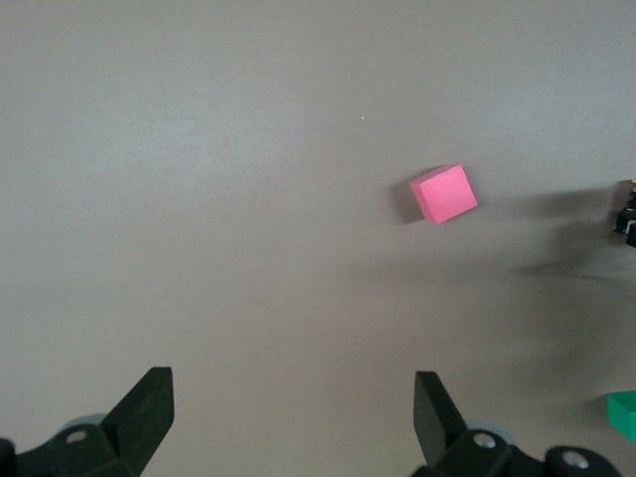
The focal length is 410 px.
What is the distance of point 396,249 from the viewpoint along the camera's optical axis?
607mm

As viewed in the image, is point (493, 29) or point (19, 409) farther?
point (19, 409)

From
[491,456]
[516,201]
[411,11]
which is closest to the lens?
[491,456]

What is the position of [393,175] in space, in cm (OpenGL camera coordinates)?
(10.9, 9.0, -58.9)

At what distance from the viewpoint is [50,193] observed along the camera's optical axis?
0.602 m

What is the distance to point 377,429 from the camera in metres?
0.658

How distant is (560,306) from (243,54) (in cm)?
59.4

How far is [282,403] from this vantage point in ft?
2.145

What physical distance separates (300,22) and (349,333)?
451 millimetres

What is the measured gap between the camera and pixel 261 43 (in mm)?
562

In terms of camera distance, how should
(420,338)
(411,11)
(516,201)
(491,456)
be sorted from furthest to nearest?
(420,338)
(516,201)
(411,11)
(491,456)

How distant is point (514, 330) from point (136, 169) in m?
0.615

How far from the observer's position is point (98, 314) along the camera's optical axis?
2.081ft

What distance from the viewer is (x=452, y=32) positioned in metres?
0.555

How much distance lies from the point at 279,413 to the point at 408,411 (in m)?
0.207

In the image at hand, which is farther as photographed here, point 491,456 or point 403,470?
point 403,470

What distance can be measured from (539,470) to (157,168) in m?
0.593

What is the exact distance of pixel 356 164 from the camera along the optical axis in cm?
58.7

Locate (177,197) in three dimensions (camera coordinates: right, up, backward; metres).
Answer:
(-0.205, 0.060, -0.600)

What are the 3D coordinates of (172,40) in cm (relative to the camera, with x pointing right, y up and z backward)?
(-20.1, 27.2, -56.3)

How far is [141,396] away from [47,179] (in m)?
0.599

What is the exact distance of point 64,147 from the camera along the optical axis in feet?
1.938

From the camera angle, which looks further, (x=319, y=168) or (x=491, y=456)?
(x=319, y=168)
